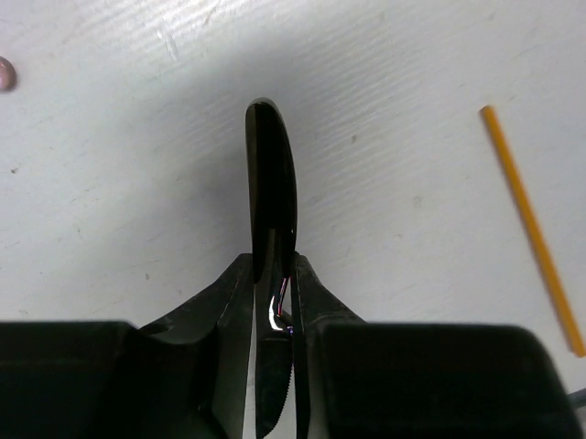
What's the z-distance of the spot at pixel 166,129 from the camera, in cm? About 14.0 cm.
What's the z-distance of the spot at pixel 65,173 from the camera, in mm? Its depth is about 144 mm.
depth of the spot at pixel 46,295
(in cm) I'd estimate 17.0 cm.
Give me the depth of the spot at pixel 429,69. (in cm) The depth is 14.0 cm.
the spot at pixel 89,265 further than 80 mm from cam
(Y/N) Y
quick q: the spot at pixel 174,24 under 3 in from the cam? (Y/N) N
